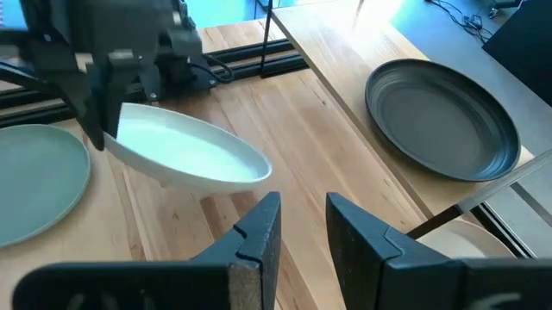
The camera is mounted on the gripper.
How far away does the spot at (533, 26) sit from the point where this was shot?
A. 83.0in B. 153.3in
A.
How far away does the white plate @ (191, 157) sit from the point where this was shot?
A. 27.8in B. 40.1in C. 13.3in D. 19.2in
C.
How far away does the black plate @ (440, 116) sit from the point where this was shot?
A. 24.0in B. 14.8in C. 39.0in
B.
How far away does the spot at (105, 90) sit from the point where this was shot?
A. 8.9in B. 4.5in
A.
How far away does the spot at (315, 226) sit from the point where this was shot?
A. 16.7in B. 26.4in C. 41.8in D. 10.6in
A.
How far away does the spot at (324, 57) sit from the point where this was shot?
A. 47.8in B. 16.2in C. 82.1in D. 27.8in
B.
